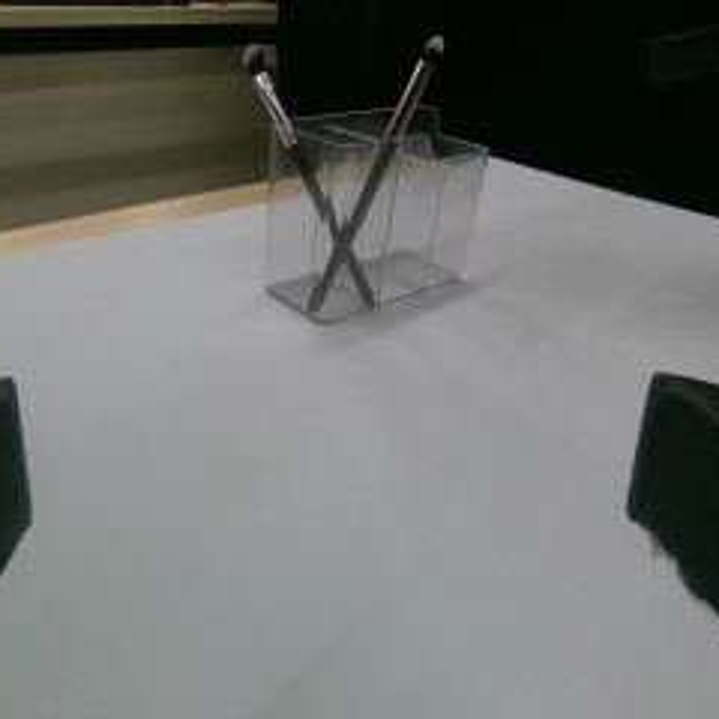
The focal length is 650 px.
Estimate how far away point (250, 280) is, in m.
0.416
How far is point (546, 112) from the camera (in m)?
1.139
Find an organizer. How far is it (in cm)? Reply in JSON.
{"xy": [393, 187], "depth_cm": 34.8}
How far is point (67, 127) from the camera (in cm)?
150.5
